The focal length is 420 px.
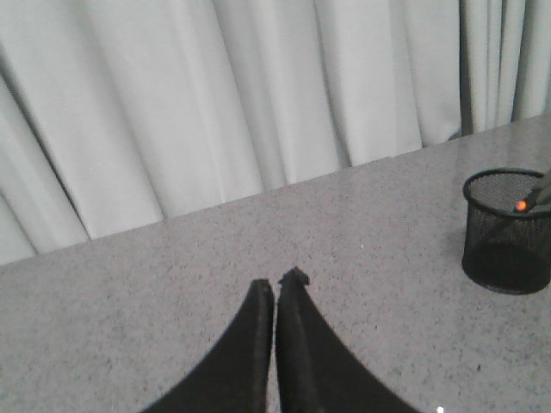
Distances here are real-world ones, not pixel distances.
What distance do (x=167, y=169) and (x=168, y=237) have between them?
0.352 ft

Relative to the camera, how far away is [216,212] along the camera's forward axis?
63.4 cm

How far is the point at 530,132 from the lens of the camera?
709mm

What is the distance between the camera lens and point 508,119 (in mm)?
794

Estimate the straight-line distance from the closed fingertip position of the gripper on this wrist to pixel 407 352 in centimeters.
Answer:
30.9

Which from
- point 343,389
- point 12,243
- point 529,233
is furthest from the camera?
point 12,243

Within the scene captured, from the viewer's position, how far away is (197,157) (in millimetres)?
623

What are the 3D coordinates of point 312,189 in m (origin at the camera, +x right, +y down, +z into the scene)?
(0.057, 0.001, 0.652)

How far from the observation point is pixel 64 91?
51.6 cm

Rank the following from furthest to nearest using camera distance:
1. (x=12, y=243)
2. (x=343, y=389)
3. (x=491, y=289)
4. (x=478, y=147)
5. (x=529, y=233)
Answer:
(x=478, y=147) → (x=12, y=243) → (x=491, y=289) → (x=529, y=233) → (x=343, y=389)

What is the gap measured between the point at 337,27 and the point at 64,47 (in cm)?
35.8

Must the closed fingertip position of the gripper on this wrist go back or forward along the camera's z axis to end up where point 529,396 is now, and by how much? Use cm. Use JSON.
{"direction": "forward", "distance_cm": 21.3}

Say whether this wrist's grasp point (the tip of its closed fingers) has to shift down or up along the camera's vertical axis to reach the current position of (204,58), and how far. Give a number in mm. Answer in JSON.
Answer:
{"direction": "up", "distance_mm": 200}

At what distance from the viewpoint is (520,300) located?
0.410 metres

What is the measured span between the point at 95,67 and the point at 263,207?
11.34 inches

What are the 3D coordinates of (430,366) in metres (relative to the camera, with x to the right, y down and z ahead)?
(0.132, 0.151, 0.364)

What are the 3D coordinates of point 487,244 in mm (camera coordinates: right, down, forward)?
(201, 53, 406)

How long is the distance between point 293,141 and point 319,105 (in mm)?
68

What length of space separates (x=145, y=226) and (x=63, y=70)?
23.6cm

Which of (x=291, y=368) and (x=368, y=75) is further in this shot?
(x=368, y=75)

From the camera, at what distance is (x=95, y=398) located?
0.385 meters

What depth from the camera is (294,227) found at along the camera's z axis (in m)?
0.571

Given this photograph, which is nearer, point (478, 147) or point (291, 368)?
point (291, 368)

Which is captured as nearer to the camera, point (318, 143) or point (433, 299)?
point (433, 299)

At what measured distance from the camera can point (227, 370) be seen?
0.234ft

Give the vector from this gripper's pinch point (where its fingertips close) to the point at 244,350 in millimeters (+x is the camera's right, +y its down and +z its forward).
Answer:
(-5, -4, -39)
